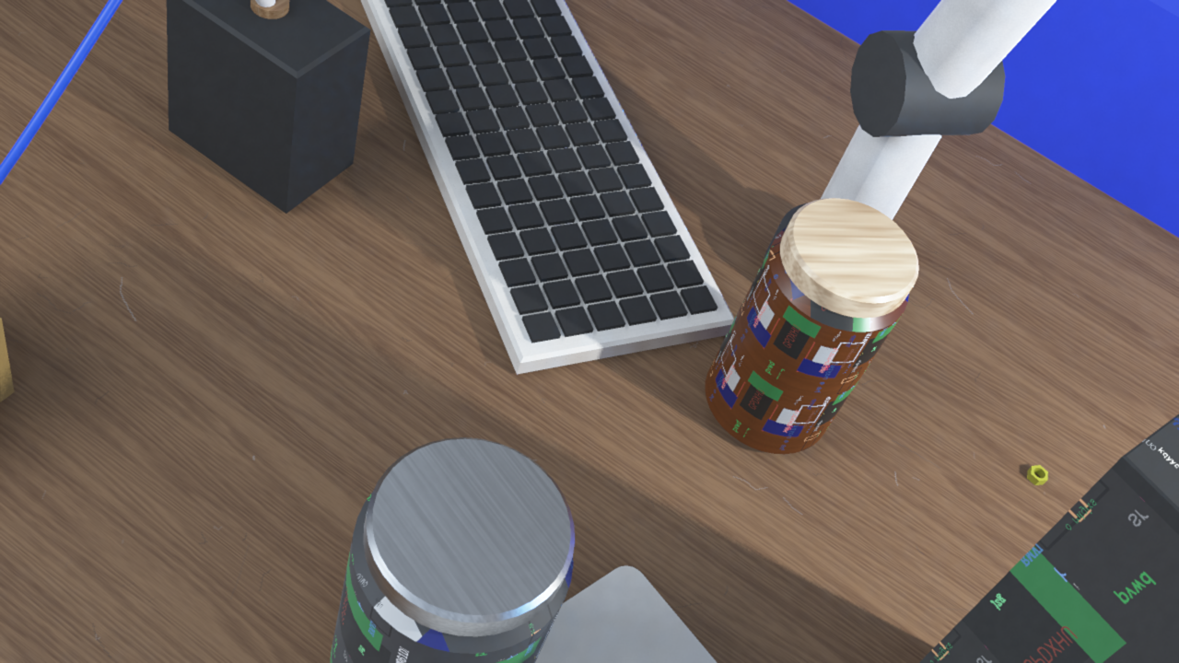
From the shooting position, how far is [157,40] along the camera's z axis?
80.1 centimetres

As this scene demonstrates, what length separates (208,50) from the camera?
0.692 meters

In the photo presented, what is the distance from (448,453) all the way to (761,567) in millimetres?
222

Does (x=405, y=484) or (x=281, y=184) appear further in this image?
(x=281, y=184)

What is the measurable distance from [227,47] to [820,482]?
1.237 feet

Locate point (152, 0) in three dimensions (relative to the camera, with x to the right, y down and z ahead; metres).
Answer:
(-0.265, -0.200, 0.821)

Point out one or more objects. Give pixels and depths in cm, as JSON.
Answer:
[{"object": "keyboard", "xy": [546, 181], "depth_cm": 77.9}, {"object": "nut", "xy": [1040, 472], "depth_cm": 74.9}]

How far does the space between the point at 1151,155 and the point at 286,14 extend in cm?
55.6

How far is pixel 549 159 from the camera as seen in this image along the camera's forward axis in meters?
0.794

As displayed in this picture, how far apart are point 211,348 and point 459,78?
0.238 m

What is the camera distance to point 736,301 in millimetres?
779

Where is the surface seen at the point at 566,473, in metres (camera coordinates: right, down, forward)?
(-0.011, 0.071, 0.680)

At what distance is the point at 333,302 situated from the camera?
713 millimetres

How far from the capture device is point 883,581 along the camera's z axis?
684 mm

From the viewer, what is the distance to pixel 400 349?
704mm

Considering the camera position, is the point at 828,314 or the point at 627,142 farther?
the point at 627,142

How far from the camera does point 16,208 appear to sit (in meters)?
0.703

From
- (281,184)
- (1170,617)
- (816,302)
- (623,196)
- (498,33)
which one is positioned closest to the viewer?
(1170,617)
